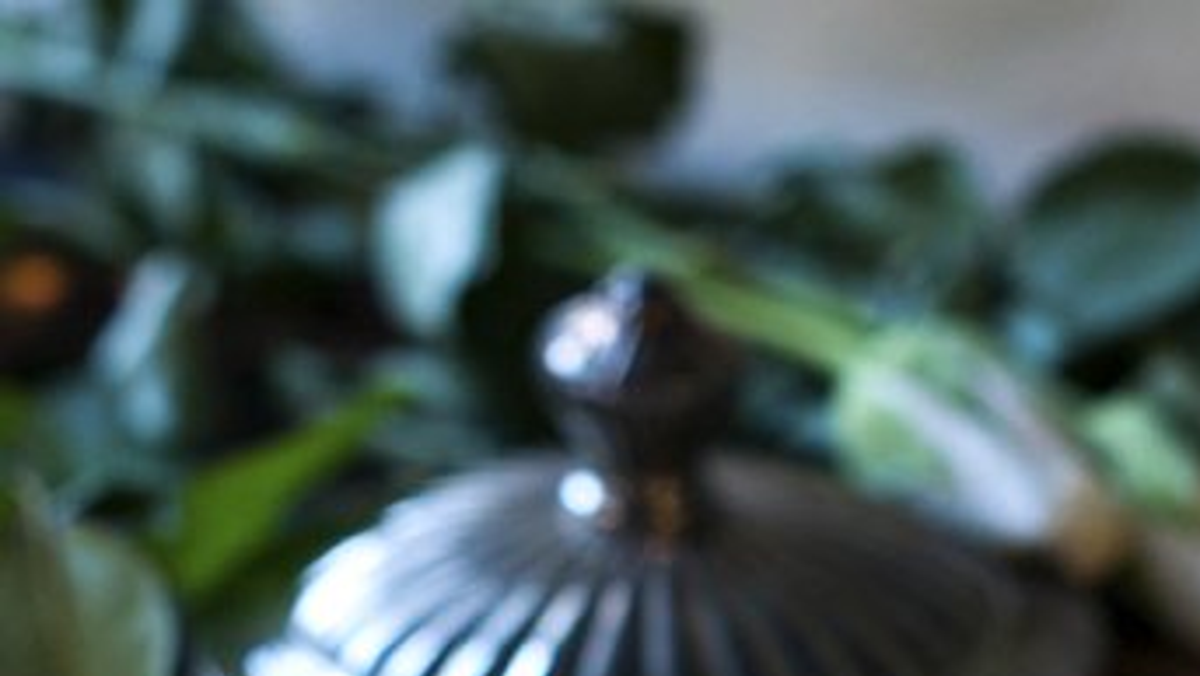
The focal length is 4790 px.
**Question:** Depth to the green leaf at (1131, 236), please. (in centimetres)
**Answer:** Roughly 60.3cm.

**Question:** How far is the green stem at (708, 278) from me, looking through this camera? (in centimetres)
**Answer:** Roughly 57.4cm.

